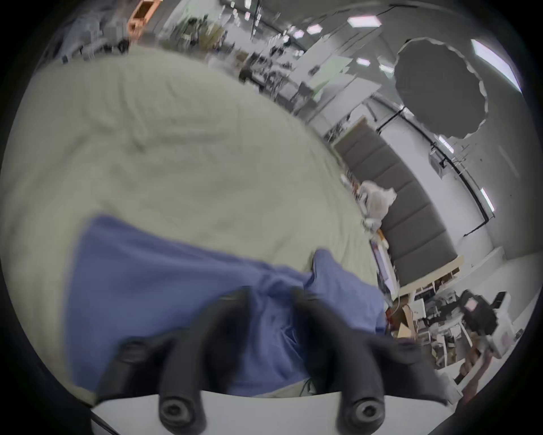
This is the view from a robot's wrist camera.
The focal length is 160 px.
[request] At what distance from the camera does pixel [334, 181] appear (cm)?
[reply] approximately 59.5 centimetres
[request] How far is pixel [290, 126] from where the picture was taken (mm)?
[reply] approximately 661 millimetres
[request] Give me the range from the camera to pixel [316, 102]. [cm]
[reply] approximately 293.3 centimetres
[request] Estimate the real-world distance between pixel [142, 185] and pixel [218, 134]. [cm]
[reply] approximately 18.5 centimetres
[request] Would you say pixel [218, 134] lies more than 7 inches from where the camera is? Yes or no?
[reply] yes
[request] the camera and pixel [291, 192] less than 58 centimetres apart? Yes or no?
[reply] yes
